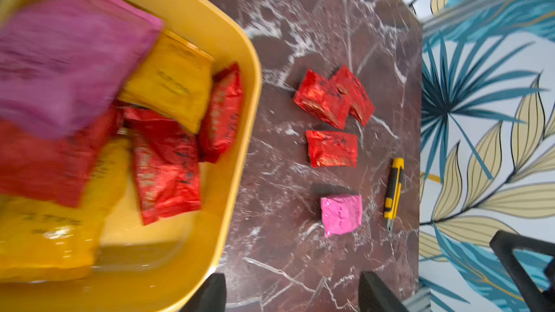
Operator: Before the grasp: does the red tea bag located at (332, 147) fit within a 66 millimetres grip aperture?
Robot: Yes
Operator: What's the camera depth reading for the yellow utility knife? Use a full sentence.
Robot: The depth of the yellow utility knife is 482 millimetres.
Operator: Can you estimate how far the red tea bag located at (332, 147) is from the yellow tea bag located at (169, 86)? Use a full sentence.
Robot: Measured point to point, the yellow tea bag located at (169, 86) and the red tea bag located at (332, 147) are 242 millimetres apart.
Operator: Report the depth value at the pink tea bag located at (341, 208). Use a full sentence.
Robot: The pink tea bag located at (341, 208) lies at roughly 339 millimetres from the camera.
